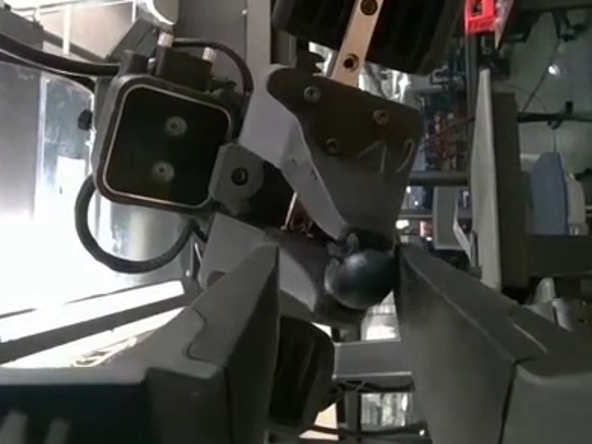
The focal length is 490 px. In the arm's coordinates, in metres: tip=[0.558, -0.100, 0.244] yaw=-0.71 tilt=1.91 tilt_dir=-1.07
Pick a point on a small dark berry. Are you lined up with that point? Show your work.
Small dark berry: at (362, 272)
Where the gripper would land, going straight down: (343, 262)
Gap right in the picture ≈ -0.007 m, after correcting for the viewing angle (in raw pixels, the point is right of the landing spot)
Gap up in the picture ≈ 0.001 m
Picture right, in the arm's axes = (cos(yaw), sin(yaw)) = (cos(-0.71), sin(-0.71)) = (0.758, -0.652)
Picture up, in the arm's axes = (-sin(yaw), cos(yaw)) = (0.652, 0.758)
Move = gap right * picture right + gap up * picture up = -0.007 * (0.758, -0.652) + 0.001 * (0.652, 0.758) = (-0.005, 0.005) m
Goal = tip + move = (0.558, -0.100) + (-0.005, 0.005) = (0.553, -0.095) m
Distance to move = sqrt((-0.005)^2 + 0.005^2) = 0.007 m
Lined up (within 0.02 m)? 0.007 < 0.02, so yes
